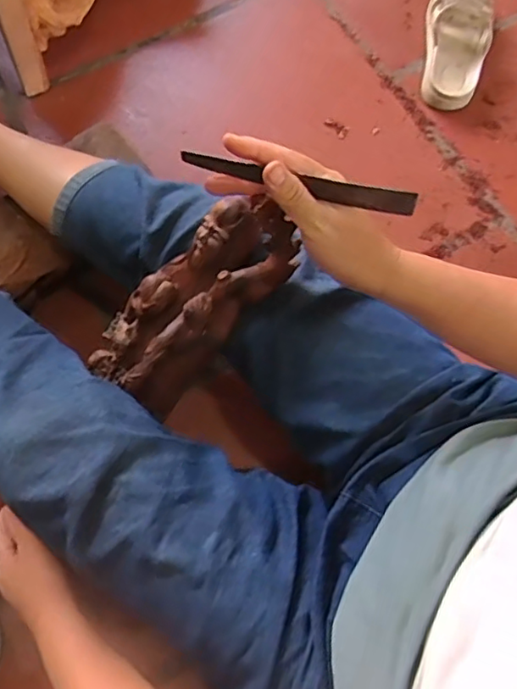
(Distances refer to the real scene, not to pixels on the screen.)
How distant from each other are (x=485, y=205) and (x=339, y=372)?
0.387m

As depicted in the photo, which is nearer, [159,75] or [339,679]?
[339,679]

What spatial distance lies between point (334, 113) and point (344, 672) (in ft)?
2.199

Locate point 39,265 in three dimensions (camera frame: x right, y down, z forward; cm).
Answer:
(-25.3, -9.1, 66.1)

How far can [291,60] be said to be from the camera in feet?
2.684

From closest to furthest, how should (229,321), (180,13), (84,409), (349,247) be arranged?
(349,247) → (84,409) → (229,321) → (180,13)

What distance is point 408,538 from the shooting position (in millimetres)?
398

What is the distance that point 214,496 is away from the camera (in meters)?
0.477

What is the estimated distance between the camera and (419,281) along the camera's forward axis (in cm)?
41.8

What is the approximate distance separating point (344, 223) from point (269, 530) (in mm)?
244

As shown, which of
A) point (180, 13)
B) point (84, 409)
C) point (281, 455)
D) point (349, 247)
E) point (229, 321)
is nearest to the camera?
point (349, 247)

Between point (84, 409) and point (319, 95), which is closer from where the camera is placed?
point (84, 409)

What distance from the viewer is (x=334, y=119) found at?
80.9 cm

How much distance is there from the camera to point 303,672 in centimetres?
42.3

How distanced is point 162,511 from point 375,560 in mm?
157

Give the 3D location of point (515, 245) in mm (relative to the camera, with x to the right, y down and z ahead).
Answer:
(323, -126, 756)

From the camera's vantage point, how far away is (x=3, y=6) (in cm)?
70.4

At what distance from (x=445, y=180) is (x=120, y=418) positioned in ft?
1.773

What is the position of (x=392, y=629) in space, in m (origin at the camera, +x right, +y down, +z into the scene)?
(0.080, 0.170, 0.377)

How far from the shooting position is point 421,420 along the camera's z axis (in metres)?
0.493

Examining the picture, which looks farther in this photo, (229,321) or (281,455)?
(281,455)

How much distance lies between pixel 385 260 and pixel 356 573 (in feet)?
0.702

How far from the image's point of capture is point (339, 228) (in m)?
0.400
